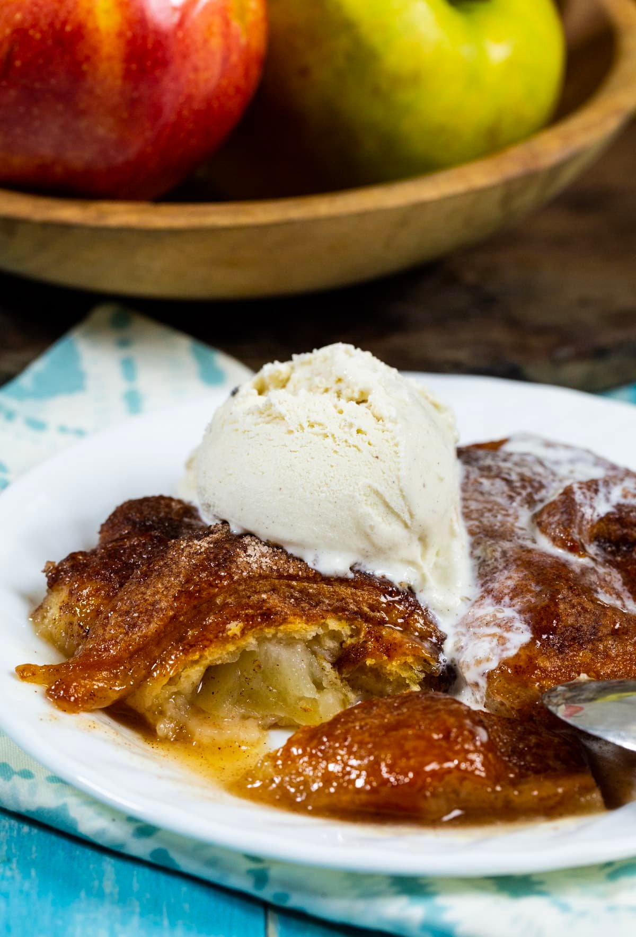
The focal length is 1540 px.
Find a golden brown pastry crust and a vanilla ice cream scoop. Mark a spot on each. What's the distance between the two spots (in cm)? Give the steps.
Golden brown pastry crust: pixel (209, 607), depth ~ 32.0 cm
Vanilla ice cream scoop: pixel (341, 470), depth ~ 33.7 cm
Difference across the image ~ 4.0 cm
Depth difference = 33.7 - 32.0 = 1.7 cm
Straight-line distance = sqrt(difference across the image**2 + depth difference**2) = sqrt(4.0**2 + 1.7**2) = 4.3 cm
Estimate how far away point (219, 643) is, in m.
0.313
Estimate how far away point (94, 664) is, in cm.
31.0
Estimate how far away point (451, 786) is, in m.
0.285
